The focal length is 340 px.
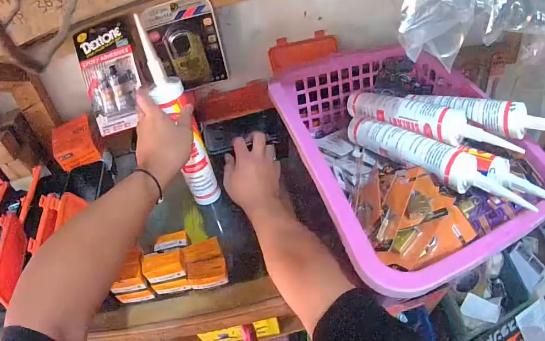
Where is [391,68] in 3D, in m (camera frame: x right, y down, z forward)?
(0.225, -0.185, 0.582)

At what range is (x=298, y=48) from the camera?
0.65m

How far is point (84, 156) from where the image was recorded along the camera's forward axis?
1.839 ft

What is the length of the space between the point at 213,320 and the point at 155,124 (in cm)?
27.3

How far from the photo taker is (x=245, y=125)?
2.029 feet

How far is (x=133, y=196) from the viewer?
31.8 cm

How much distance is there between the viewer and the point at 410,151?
0.42 meters

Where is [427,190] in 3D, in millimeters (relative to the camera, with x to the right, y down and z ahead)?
(176, 23, 355)

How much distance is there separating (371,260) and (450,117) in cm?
23.7

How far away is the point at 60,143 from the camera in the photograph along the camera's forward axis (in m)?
0.56

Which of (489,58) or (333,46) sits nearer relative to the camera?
(333,46)

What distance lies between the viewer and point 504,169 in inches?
14.19

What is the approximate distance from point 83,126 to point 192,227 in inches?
12.47

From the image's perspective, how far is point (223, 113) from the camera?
0.63 m

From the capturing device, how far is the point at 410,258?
1.059 ft

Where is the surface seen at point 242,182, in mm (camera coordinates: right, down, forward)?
(-46, 18, 512)

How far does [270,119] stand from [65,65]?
0.44 m

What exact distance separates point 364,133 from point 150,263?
0.36 meters

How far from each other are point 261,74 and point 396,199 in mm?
415
